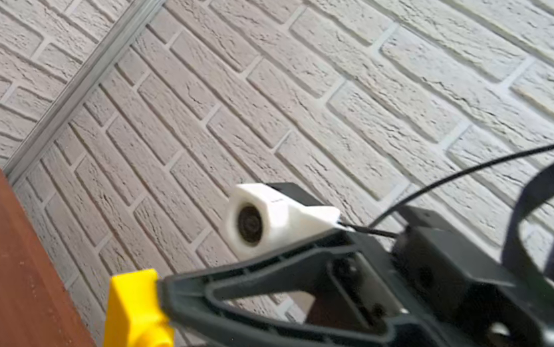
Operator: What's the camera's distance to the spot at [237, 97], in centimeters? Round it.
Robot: About 70 cm from the camera.
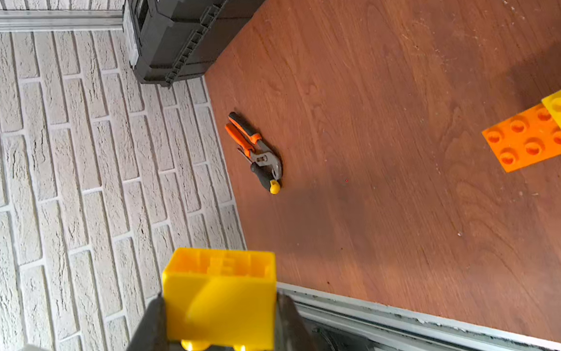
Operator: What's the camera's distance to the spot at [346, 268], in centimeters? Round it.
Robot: About 53 cm from the camera.
